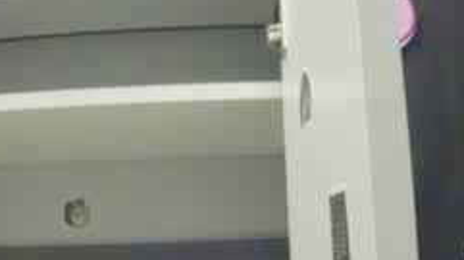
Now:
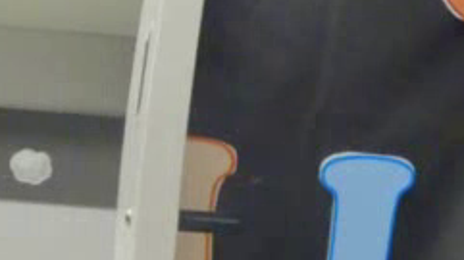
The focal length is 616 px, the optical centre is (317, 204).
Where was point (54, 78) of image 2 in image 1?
[190, 206]
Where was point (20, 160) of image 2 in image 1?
out of view
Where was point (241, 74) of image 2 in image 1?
hidden
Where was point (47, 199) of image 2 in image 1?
out of view
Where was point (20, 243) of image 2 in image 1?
out of view
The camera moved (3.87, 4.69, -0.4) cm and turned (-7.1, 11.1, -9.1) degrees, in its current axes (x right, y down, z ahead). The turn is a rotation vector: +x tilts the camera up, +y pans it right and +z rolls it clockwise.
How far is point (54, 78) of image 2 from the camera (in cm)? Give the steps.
In image 1: (190, 206)
Lens distortion: too large to triangulate
Depth by eye ≈ 66.3 cm
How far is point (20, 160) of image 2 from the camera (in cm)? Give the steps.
In image 1: out of view, so can't triangulate
Depth by eye ≈ 66.0 cm
